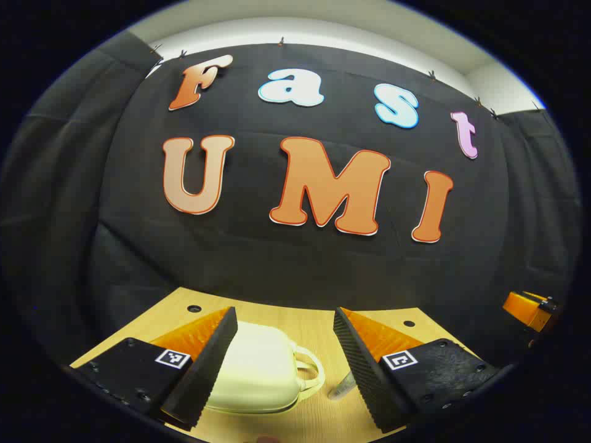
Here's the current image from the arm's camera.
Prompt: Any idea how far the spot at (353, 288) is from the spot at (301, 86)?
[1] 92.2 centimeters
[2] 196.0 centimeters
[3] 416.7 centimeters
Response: [1] 92.2 centimeters

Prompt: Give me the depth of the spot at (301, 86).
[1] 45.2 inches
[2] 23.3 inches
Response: [2] 23.3 inches

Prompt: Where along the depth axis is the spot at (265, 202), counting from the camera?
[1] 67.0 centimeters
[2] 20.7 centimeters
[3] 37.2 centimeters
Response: [1] 67.0 centimeters

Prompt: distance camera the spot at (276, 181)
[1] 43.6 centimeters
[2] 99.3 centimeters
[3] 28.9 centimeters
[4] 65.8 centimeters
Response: [4] 65.8 centimeters

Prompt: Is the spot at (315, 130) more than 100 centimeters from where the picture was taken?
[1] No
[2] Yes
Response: [1] No

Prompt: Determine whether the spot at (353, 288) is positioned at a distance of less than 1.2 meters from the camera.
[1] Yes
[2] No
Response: [1] Yes

